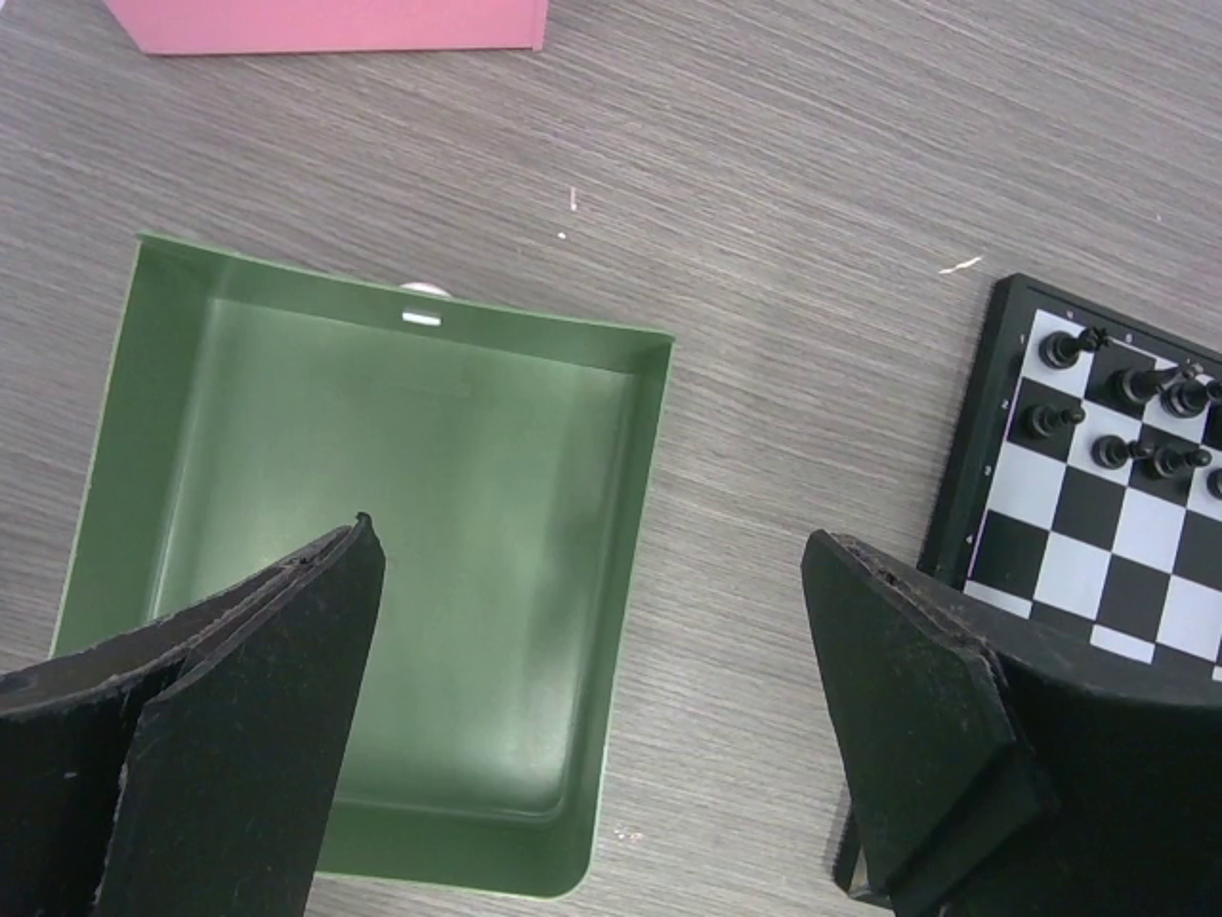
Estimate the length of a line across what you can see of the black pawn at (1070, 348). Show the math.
Physical size ≈ 2.6 cm
Edge pixels: (1039, 351), (1102, 346)
Size in the image = √((1102 − 1039)² + (351 − 346)²) = 63 px
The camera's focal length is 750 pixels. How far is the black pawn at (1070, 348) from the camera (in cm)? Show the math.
Distance from the camera = focal length × physical size ÷ size in the image = 750 × 2.6 ÷ 63 = 31.0 cm
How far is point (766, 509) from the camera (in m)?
0.330
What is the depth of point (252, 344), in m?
0.303
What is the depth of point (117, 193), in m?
0.302
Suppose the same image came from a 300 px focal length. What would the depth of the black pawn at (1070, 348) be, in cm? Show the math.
Distance from the camera = focal length × physical size ÷ size in the image = 300 × 2.6 ÷ 63 = 12.4 cm
